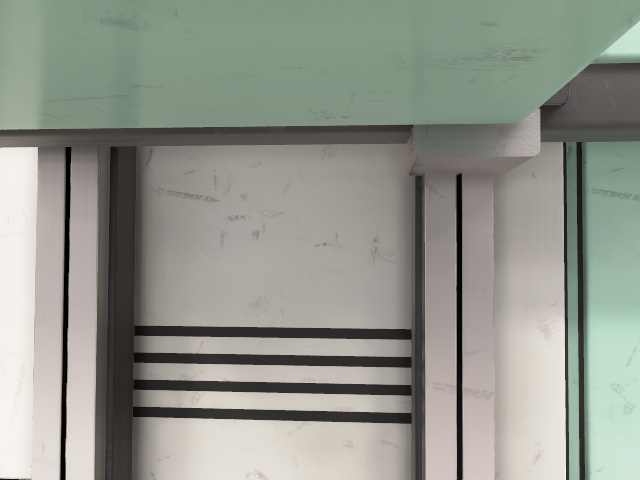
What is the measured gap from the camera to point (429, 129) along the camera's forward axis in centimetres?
17.1

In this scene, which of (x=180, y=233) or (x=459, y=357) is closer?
(x=459, y=357)

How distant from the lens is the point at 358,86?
0.432 ft

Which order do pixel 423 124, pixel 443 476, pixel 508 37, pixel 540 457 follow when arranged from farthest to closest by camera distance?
pixel 540 457 → pixel 443 476 → pixel 423 124 → pixel 508 37

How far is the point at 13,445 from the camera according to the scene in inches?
9.51

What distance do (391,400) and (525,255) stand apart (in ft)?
0.256

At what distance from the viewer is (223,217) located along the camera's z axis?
238 millimetres

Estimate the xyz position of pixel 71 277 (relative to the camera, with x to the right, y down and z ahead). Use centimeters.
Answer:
(-9.0, 1.4, 21.0)

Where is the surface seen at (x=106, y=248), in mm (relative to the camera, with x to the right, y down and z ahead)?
(-79, 3, 217)

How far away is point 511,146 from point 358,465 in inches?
5.43

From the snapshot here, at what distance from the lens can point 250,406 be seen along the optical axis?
23.5 centimetres

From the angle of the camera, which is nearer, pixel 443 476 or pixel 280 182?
pixel 443 476

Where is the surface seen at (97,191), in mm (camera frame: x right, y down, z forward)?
(-80, -18, 210)

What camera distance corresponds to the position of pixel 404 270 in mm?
232

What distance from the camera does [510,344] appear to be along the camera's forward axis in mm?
228

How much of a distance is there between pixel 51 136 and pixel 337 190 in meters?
0.106

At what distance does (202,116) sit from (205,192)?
0.081 m

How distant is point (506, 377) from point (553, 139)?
0.095 m

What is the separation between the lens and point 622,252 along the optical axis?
0.742 feet

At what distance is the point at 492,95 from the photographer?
13.8 cm

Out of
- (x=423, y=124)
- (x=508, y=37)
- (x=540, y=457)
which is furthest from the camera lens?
(x=540, y=457)
